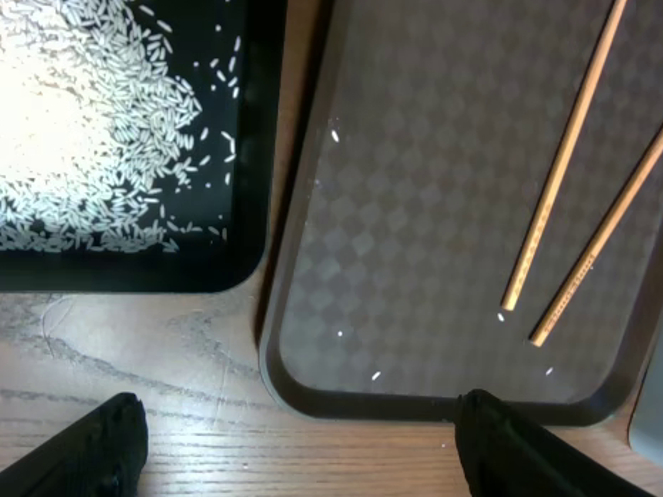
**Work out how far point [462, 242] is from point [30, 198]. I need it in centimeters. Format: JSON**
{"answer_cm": 23}

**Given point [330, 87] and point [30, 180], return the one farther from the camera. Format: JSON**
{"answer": "point [330, 87]"}

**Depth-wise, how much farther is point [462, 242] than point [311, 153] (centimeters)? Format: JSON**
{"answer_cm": 5}

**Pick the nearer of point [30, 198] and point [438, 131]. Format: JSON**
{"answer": "point [30, 198]"}

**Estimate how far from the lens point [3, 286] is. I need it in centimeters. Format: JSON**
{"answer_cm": 18}

